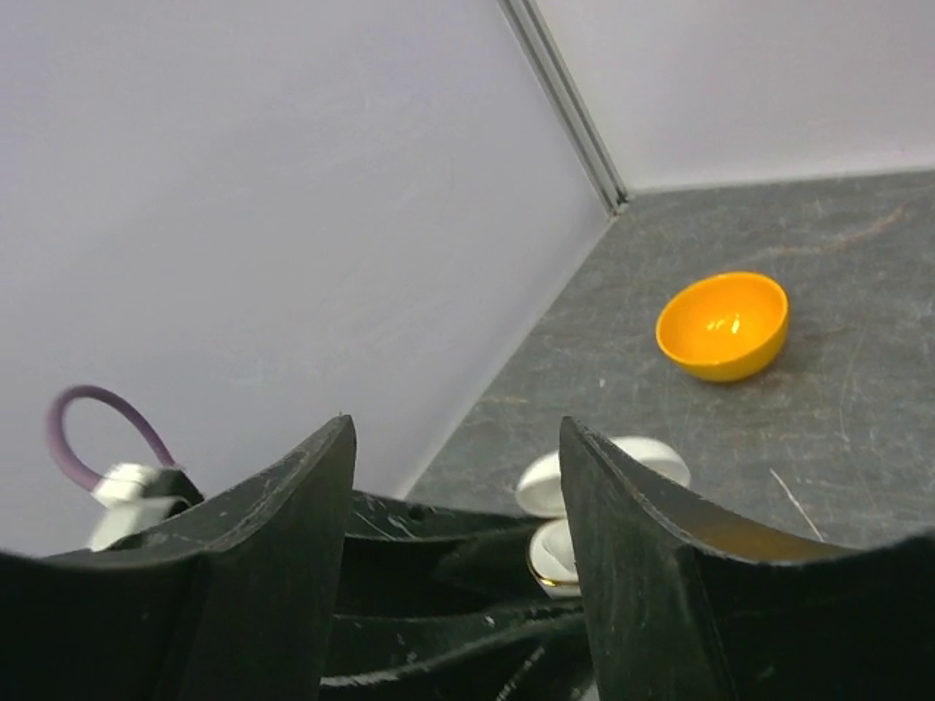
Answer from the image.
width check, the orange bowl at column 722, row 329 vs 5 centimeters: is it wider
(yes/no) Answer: Yes
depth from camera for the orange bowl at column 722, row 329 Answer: From where the picture was taken, the orange bowl at column 722, row 329 is about 532 millimeters away.
